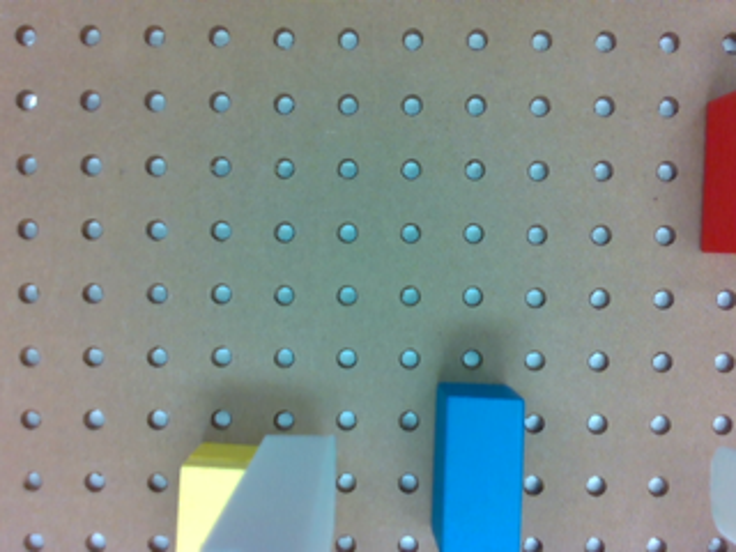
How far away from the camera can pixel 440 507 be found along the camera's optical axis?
256 millimetres

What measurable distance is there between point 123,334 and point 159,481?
60 mm

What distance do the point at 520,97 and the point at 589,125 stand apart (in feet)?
0.095

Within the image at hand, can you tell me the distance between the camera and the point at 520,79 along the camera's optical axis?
27.6cm

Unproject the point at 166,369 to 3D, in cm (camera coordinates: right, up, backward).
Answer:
(-8.0, -3.7, -27.8)

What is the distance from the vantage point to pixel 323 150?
0.906 feet

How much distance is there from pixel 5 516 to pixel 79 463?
0.119 ft

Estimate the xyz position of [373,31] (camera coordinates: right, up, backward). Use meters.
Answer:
(0.002, 0.095, -0.276)

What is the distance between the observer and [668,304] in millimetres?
279

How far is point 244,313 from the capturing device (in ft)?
0.910

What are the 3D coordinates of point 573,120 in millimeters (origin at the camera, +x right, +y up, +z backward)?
(80, 60, -277)

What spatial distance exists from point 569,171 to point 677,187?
4.3cm

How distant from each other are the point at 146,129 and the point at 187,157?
0.019 metres

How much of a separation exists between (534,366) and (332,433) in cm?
8.5

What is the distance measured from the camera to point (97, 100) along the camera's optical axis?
10.95 inches

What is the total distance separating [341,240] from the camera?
278 millimetres

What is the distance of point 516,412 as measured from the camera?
0.816 feet

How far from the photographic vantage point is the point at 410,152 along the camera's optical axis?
276mm
